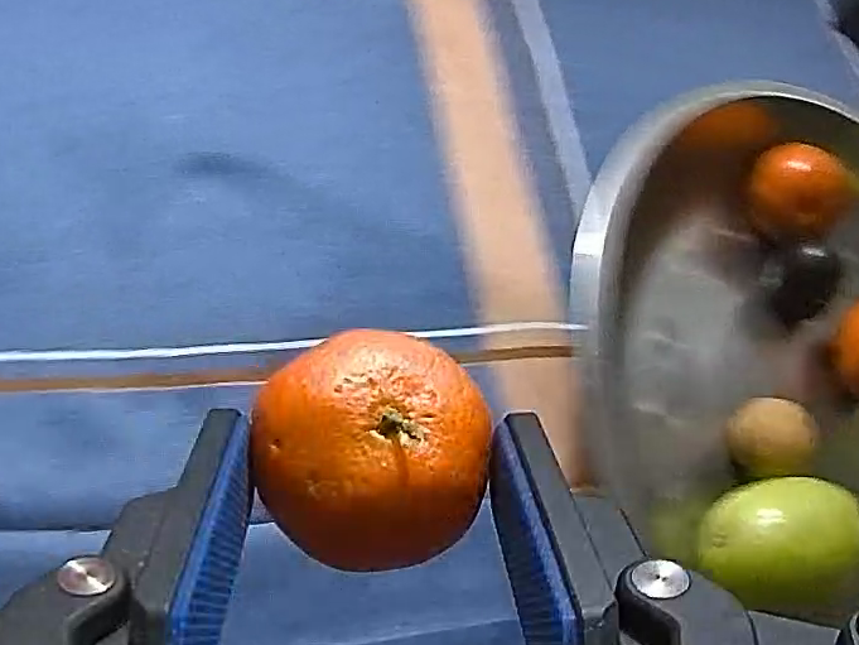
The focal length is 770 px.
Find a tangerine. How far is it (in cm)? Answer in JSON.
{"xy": [373, 428], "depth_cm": 10.6}
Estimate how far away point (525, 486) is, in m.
0.092
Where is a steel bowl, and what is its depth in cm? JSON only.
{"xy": [681, 337], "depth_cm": 22.8}
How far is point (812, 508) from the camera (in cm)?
17.1
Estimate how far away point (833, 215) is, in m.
0.236
